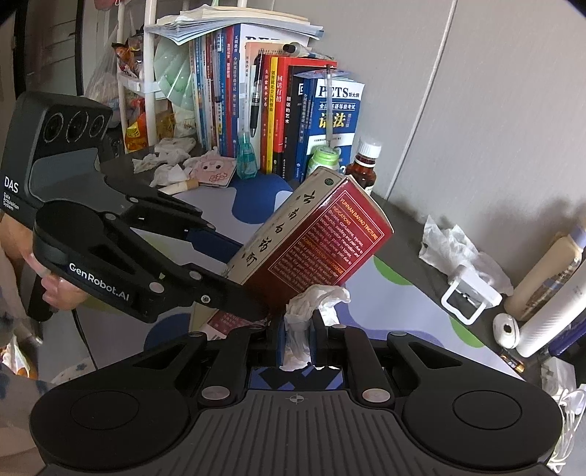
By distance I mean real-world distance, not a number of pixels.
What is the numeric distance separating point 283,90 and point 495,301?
40.1cm

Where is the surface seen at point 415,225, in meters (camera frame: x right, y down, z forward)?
(0.201, -0.049, 0.431)

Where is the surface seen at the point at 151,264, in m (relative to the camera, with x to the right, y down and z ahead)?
(-0.066, 0.004, 0.110)

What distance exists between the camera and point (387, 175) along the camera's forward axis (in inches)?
17.69

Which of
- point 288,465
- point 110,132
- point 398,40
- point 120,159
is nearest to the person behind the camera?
point 288,465

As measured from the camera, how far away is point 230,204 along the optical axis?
1.252 ft

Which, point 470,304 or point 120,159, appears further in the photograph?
point 120,159

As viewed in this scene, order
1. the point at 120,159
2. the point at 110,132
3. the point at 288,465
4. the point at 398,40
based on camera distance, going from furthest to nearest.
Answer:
1. the point at 110,132
2. the point at 120,159
3. the point at 398,40
4. the point at 288,465

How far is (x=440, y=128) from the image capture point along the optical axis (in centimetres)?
34.2

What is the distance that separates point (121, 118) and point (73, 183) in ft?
2.512

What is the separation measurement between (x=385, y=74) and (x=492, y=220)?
0.289 meters

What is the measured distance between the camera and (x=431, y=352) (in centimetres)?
7.5

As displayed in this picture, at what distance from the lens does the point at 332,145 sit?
0.434m

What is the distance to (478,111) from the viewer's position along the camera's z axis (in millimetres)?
284

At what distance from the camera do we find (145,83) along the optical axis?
1.295 feet

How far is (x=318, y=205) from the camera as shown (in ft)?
0.469

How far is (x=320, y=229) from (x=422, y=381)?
10.4 centimetres

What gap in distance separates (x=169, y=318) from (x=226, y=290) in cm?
15.2

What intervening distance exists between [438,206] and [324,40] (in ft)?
1.196

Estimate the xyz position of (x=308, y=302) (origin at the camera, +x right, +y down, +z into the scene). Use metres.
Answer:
(0.006, 0.026, 0.143)

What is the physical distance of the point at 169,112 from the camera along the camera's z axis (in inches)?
19.75

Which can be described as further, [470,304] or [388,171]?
[388,171]
